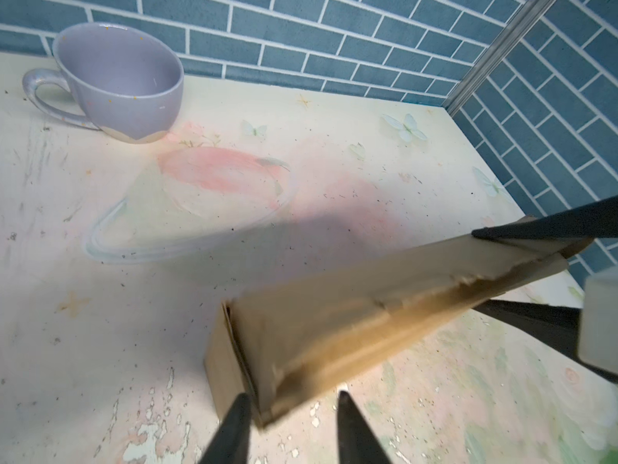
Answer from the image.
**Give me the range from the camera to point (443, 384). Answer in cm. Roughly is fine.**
About 32 cm.

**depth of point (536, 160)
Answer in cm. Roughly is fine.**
About 67 cm.

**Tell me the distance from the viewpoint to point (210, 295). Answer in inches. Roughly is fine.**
About 10 in.

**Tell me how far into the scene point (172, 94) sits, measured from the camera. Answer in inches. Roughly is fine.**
About 11 in.

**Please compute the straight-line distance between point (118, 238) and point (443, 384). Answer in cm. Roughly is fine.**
About 41 cm.

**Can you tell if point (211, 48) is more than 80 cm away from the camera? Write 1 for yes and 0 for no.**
0

